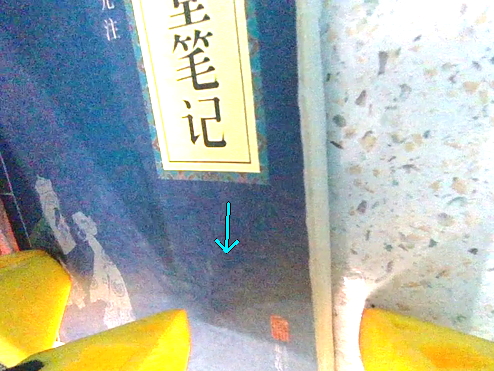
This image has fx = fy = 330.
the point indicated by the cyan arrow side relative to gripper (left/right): Left.
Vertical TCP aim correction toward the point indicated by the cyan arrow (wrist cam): Up.
